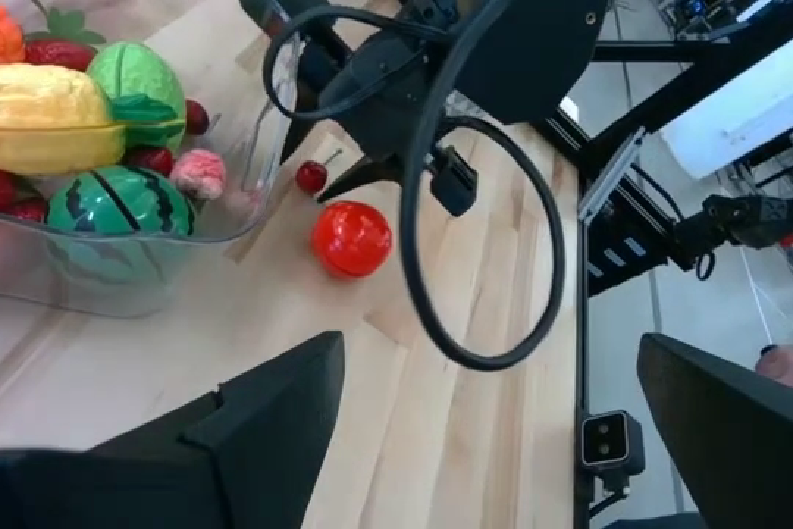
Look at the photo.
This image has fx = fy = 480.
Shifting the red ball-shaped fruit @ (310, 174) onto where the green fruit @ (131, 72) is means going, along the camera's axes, 5.1 centimetres to the left, 2.5 centimetres up and 12.2 centimetres back.
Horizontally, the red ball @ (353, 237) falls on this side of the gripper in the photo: left
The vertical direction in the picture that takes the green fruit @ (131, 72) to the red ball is down.
